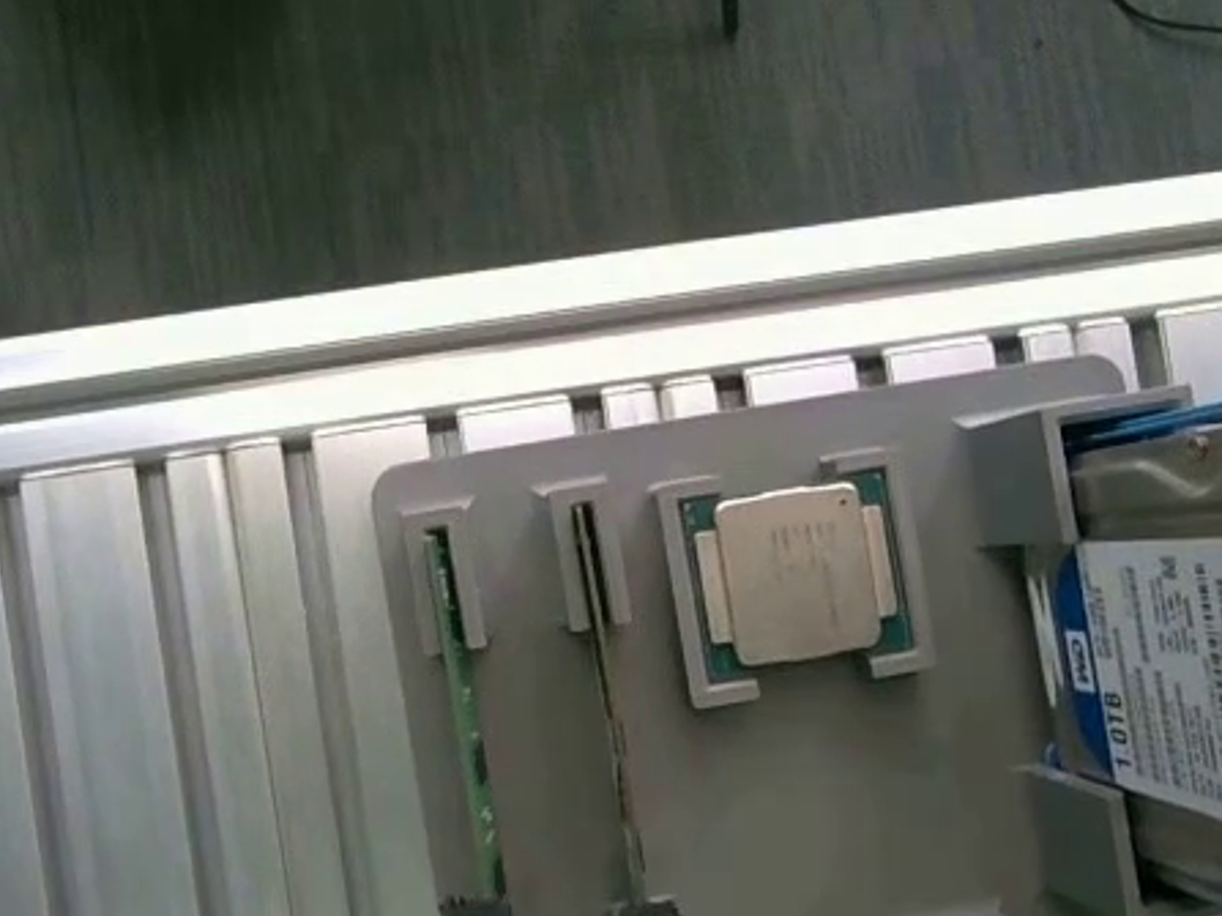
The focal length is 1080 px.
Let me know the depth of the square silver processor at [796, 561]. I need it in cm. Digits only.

27.4

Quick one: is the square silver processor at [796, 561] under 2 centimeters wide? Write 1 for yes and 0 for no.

0

